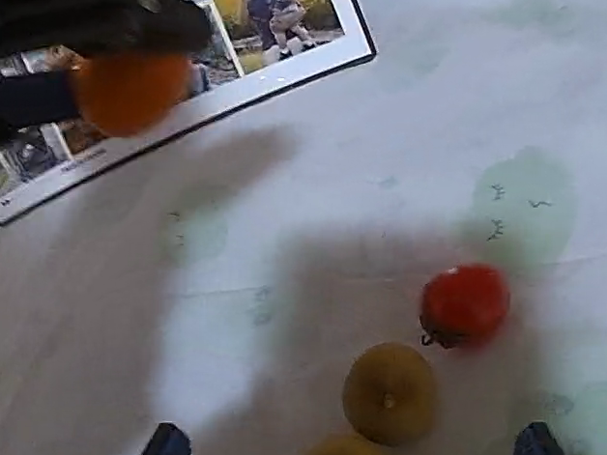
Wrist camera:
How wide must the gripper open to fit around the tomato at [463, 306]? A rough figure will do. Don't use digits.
three centimetres
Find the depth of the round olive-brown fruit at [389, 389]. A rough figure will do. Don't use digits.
sixteen centimetres
